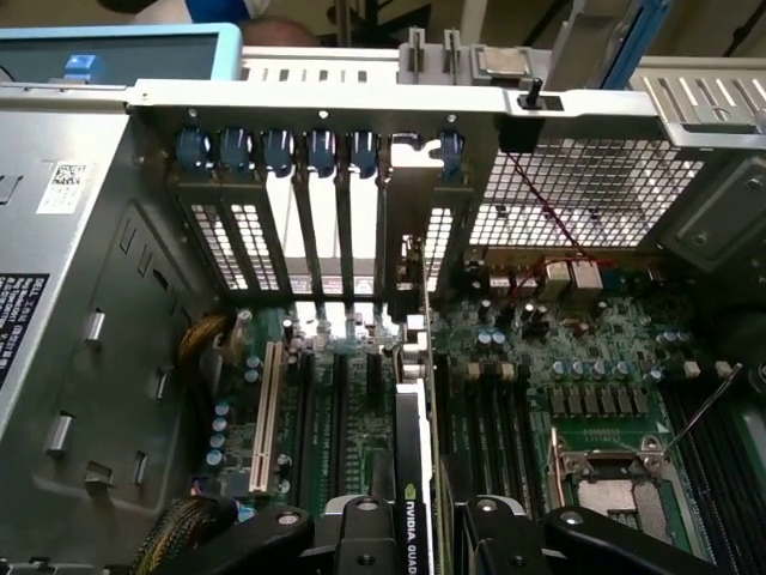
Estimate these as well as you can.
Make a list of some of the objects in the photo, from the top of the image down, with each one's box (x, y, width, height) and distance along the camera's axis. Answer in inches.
blue framed device: [0, 23, 242, 62]; 17.2 in
metal computer case: [0, 102, 211, 463]; 6.8 in
green motherboard: [195, 289, 517, 270]; 11.3 in

